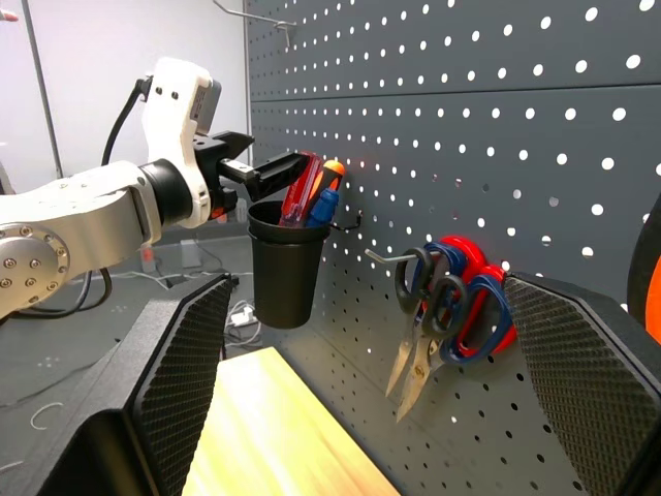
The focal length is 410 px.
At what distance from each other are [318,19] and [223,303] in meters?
0.392

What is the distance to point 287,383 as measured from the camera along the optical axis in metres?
0.599

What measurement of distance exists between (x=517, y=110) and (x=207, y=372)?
22.5 cm

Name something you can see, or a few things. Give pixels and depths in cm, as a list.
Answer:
- black-handled scissors (423,300): 29.4 cm

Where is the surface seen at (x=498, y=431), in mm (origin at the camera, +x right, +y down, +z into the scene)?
(123, 129, 284)

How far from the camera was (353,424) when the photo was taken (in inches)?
19.25

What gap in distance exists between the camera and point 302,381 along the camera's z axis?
604mm

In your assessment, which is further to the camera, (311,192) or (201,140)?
(311,192)

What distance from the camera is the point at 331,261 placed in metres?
0.464

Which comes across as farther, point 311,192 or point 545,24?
point 311,192

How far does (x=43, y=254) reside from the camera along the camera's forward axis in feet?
0.754

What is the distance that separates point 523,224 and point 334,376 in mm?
347

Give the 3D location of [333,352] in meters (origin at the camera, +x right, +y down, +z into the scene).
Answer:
(0.011, 0.129, 0.506)

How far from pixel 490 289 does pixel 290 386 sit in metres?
0.415

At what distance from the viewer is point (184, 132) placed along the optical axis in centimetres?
27.7

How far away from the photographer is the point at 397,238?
34.9cm

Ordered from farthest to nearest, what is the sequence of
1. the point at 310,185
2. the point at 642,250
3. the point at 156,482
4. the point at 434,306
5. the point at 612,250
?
the point at 310,185 > the point at 434,306 > the point at 612,250 > the point at 642,250 > the point at 156,482

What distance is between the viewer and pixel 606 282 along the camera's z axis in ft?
0.669
